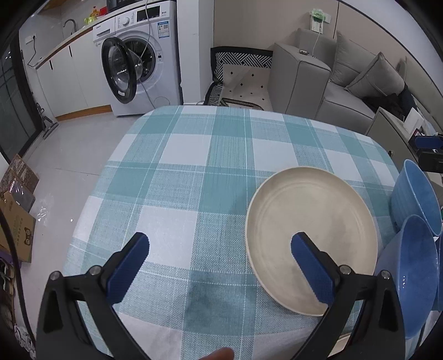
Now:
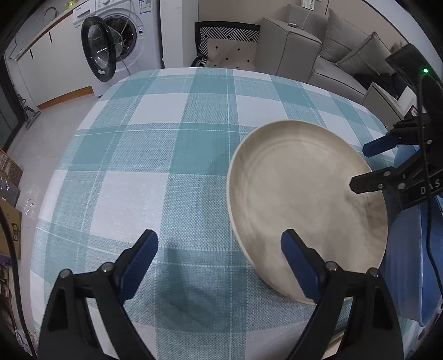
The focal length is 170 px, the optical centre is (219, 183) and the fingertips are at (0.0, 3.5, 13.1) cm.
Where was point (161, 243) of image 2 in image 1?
[192, 267]
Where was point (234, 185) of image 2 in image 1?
[251, 223]
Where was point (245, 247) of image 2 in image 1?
[257, 271]
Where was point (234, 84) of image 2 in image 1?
[251, 126]
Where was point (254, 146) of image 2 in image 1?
[268, 190]
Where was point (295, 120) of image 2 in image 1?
[304, 166]
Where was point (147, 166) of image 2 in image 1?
[179, 204]
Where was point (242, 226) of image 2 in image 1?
[255, 255]
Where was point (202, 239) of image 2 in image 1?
[224, 265]
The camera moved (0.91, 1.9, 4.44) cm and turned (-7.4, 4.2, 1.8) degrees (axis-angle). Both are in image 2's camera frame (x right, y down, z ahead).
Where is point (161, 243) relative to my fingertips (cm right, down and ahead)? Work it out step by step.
In image 1: (192, 267)
Lens distortion: too large to triangulate
Depth by eye ≈ 13.0 cm
Right of the camera ≈ -4.9 cm
Down from the camera ≈ 5.0 cm
Offset = (right, down, depth) - fingertips = (-4.9, 5.0, 13.0) - (0.0, 3.5, 13.1) = (-4.9, 1.5, -0.1) cm
If I closed now, would that point be between the fingertips? maybe
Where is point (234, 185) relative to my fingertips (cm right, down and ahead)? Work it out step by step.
In image 1: (251, 223)
Lens distortion: too large to triangulate
Depth by eye ≈ 13.8 cm
Right of the camera = (x - centre x) * depth / focal length = (234 - 219) * 13.8 / 170 = 1.2 cm
Down from the camera = (y - centre y) * depth / focal length = (185 - 183) * 13.8 / 170 = 0.2 cm
Offset = (right, down, depth) - fingertips = (1.2, 0.2, 13.8) - (0.0, 3.5, 13.1) = (1.2, -3.3, 0.7) cm
If I closed now, would that point be between the fingertips? no
